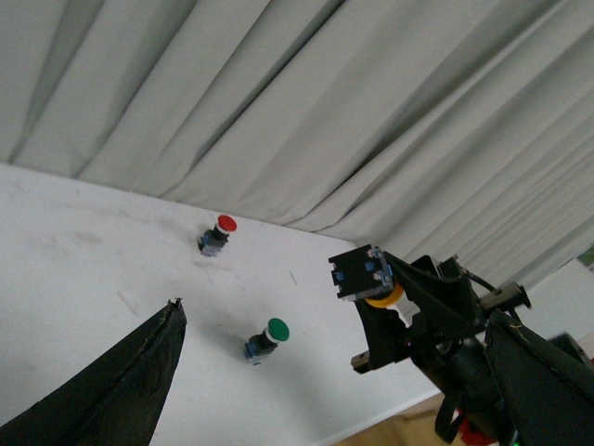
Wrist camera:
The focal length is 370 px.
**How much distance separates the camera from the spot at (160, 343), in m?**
0.084

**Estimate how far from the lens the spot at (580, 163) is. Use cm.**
110.7

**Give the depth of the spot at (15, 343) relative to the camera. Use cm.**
36.6

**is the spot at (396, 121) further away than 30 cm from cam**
Yep

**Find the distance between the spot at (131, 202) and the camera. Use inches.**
24.3

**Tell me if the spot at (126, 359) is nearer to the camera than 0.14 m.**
Yep

